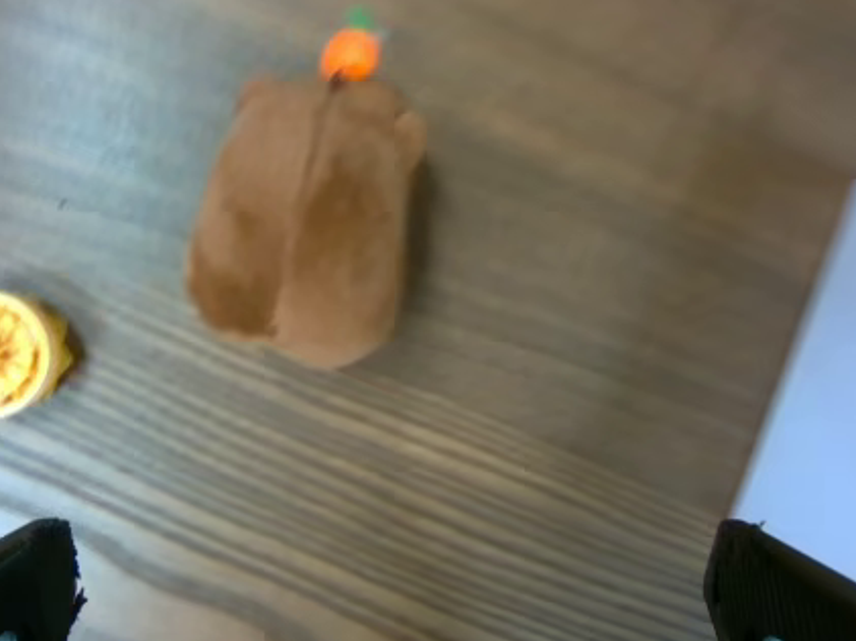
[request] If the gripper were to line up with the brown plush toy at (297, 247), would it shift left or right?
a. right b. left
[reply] b.
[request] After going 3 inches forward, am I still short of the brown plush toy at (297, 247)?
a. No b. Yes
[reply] b.
